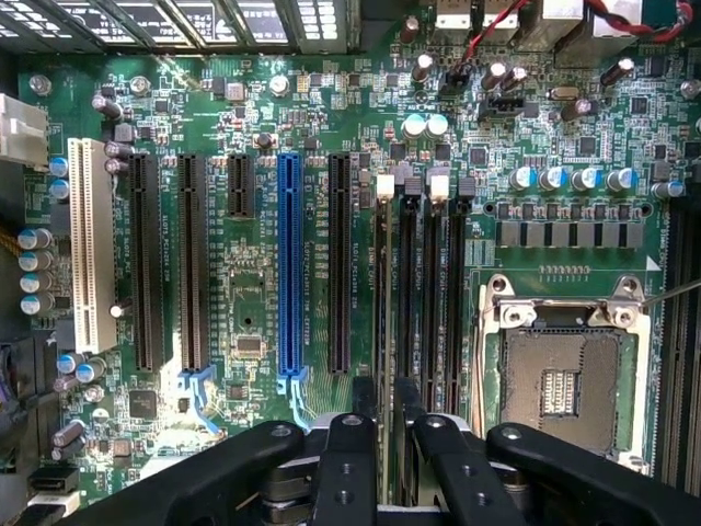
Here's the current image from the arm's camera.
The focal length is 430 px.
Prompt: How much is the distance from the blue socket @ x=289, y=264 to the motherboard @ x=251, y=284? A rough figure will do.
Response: 2 cm.

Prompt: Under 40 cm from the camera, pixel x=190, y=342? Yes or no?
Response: Yes.

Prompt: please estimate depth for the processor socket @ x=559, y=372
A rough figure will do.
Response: 18 cm.

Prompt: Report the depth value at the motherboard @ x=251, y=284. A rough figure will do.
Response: 18 cm.

